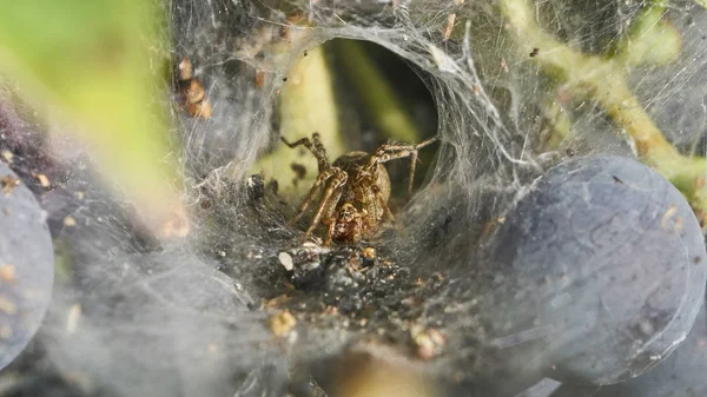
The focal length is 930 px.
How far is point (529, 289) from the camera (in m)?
0.06
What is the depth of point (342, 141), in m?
0.09
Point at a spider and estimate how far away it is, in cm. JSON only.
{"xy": [352, 190], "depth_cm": 8.5}
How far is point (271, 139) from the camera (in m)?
0.08
